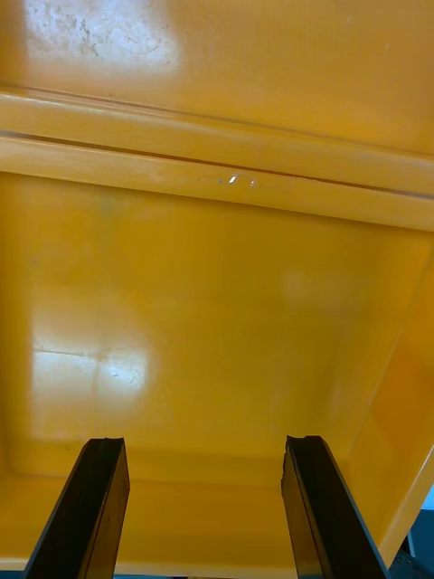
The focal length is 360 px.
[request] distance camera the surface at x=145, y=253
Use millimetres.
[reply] 236 mm
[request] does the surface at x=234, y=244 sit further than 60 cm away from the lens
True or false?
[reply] false
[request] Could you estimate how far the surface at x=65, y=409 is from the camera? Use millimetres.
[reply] 283 mm
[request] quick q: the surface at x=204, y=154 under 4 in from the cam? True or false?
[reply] false
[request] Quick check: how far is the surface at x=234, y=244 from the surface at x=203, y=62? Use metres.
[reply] 0.107 m
